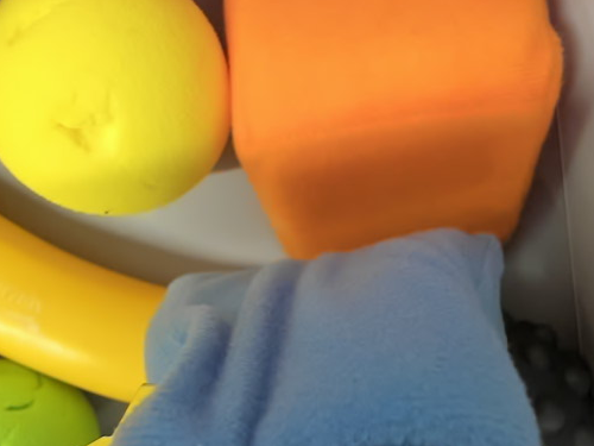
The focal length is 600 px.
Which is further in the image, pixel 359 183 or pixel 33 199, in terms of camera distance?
pixel 33 199

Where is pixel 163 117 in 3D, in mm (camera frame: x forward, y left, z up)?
(140, 29, 23)

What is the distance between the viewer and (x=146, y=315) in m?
0.18

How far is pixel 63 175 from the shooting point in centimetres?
14.3

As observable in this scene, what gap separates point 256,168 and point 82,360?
7.4cm

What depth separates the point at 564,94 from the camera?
15.3 centimetres

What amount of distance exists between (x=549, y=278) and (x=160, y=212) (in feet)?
0.38

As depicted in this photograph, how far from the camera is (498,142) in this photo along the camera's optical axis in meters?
0.14

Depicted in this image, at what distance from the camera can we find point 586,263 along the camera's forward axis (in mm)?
161

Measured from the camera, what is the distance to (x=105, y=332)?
17.4 cm

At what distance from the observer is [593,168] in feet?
0.48

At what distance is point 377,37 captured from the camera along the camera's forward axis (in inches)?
5.49

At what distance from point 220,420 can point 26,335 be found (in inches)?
4.46

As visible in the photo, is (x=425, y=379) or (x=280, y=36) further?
(x=280, y=36)

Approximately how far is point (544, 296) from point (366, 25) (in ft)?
0.31

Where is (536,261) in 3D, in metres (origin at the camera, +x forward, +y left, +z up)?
(0.178, -0.068, -0.011)

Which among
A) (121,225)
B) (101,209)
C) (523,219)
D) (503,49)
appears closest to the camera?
(503,49)

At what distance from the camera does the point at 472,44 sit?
13.4 cm

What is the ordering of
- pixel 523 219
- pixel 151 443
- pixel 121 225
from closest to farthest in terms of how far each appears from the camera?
pixel 151 443, pixel 523 219, pixel 121 225

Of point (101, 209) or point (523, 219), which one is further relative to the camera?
point (523, 219)

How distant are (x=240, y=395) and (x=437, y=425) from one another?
0.98 inches

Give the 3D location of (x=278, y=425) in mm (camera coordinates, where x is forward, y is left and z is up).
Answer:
(76, 2, -25)

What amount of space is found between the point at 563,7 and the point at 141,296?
0.431 ft
